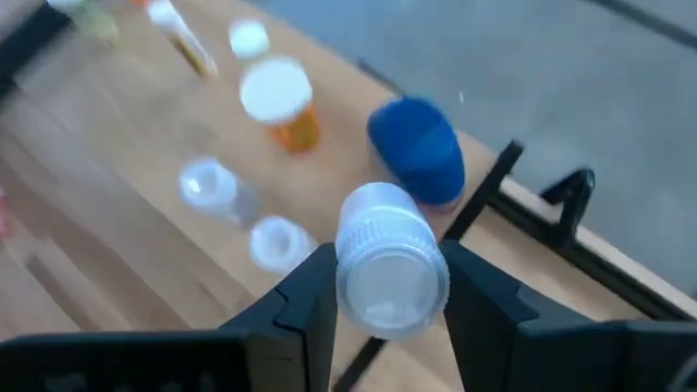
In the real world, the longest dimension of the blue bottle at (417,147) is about 6.4 centimetres.
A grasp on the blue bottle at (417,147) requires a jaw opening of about 3.9 centimetres.
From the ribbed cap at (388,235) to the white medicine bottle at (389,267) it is 0.8 centimetres.
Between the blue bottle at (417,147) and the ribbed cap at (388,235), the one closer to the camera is the ribbed cap.
